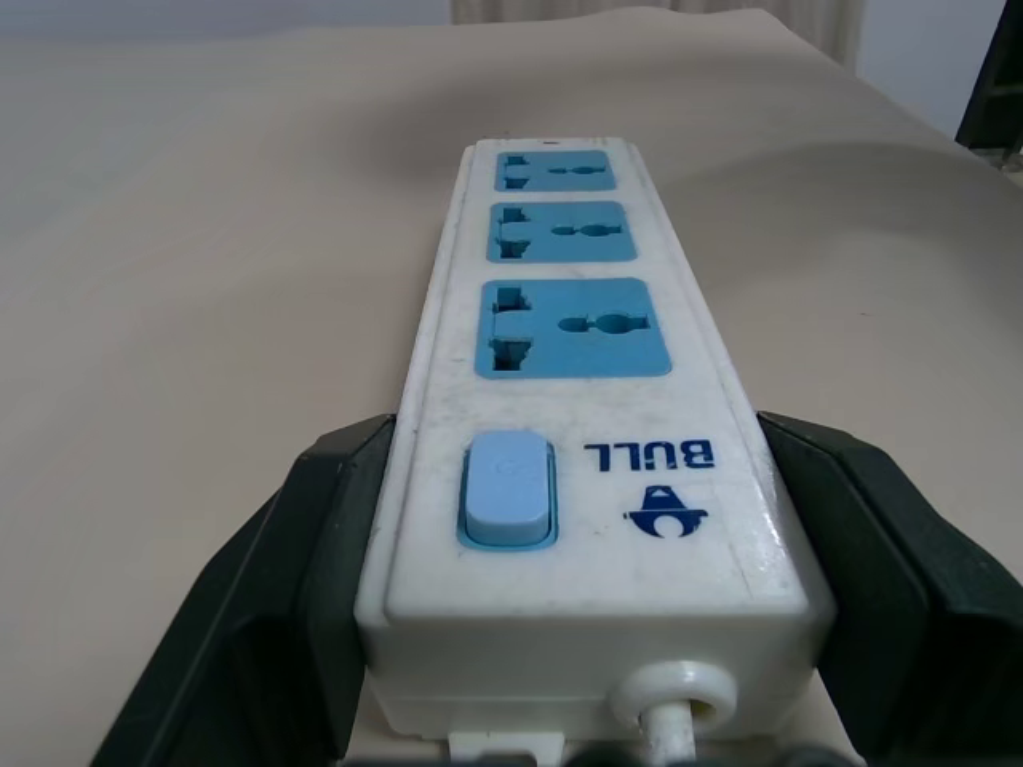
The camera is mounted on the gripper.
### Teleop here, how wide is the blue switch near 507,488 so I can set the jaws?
12mm

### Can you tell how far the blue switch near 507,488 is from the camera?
80mm

